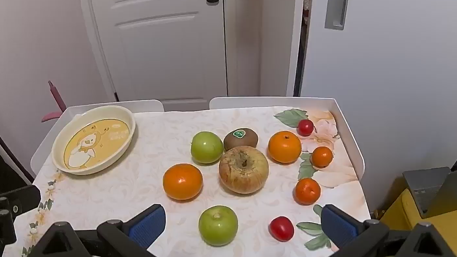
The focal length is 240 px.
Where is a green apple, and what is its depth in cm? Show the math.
Location: (206, 147)
Edge pixels: (190, 148), (223, 148)
Span in pixels = 223 - 190 = 33 px
Physical span ≈ 5.6 cm
Depth = focal length × physical span / span in pixels = 240 × 5.6 / 33 = 40.7 cm
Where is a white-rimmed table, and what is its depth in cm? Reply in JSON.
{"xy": [346, 132], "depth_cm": 43.9}
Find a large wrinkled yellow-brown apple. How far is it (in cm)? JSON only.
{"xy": [243, 170], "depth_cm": 34.3}
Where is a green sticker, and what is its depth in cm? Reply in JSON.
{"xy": [239, 133], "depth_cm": 42.4}
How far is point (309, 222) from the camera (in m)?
0.340
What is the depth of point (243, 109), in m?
0.520
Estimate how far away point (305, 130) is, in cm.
46.3
